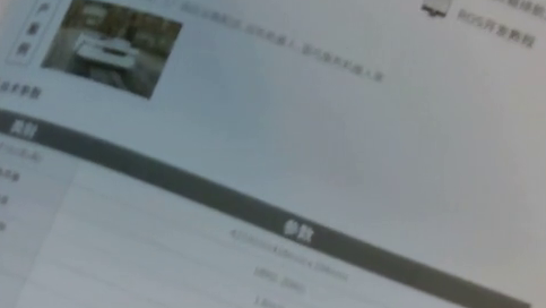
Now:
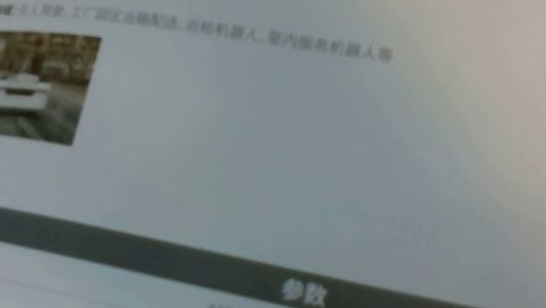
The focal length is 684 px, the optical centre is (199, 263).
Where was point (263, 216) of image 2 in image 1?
[280, 181]
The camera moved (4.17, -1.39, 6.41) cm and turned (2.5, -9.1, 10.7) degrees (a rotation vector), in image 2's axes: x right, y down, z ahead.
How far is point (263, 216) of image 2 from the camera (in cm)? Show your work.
In image 1: (280, 181)
Lens distortion: small
Without the rotation = (280, 181) rotated by (-2.5, 9.1, -10.7) degrees = (377, 185)
Parallax in x = 377 - 263 = 114 px
Pixels from centre = 377 - 199 = 178 px
Depth = (focal length * move right - pixels from centre * move ahead) / parallax = (684 * 4.17 - 178 * 6.41) / 114 = (2852.28 - 1140.98) / 114 = 1711.3 / 114 = 15.0 cm
